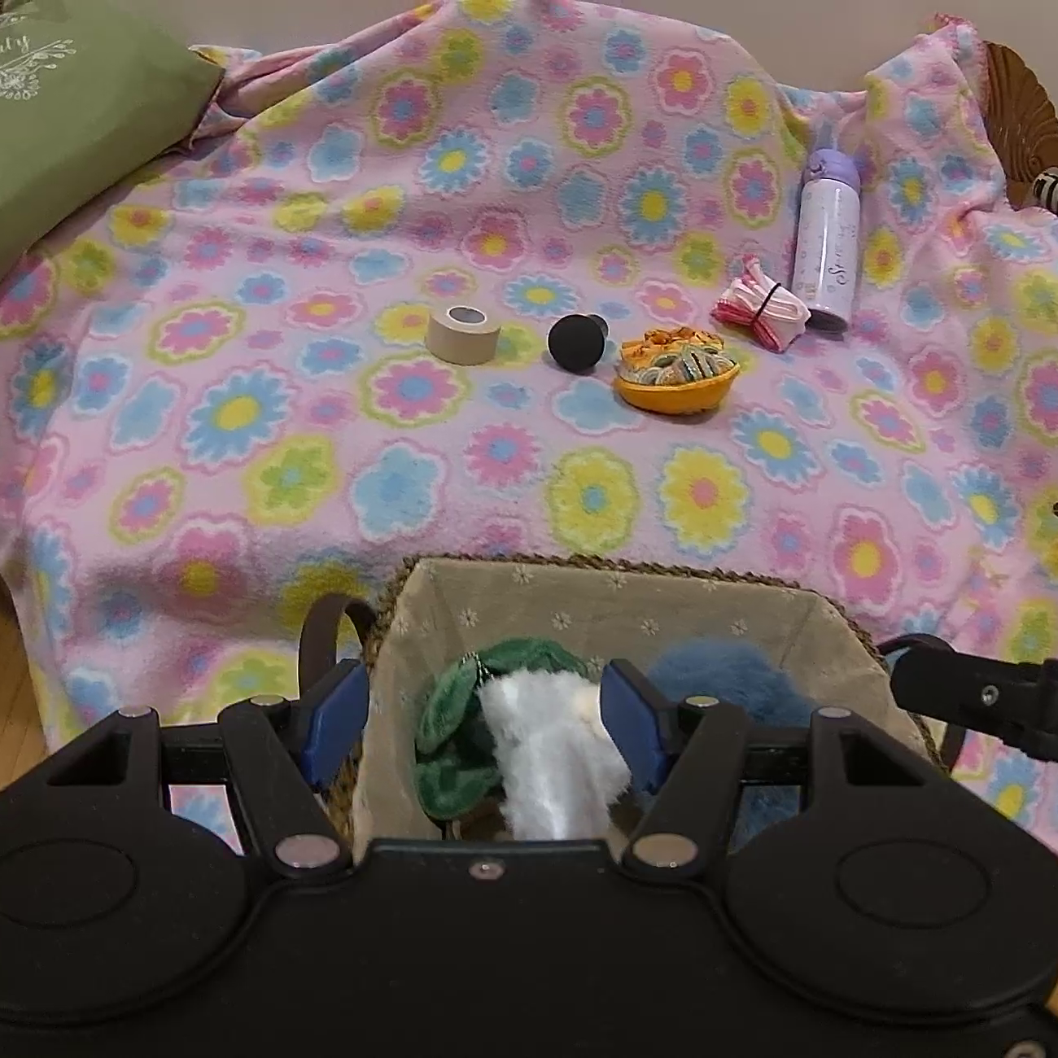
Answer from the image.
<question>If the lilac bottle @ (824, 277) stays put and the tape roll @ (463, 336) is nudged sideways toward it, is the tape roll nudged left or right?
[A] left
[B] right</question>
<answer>[B]</answer>
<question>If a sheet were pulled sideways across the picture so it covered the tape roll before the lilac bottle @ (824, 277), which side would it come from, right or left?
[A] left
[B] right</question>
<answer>[A]</answer>
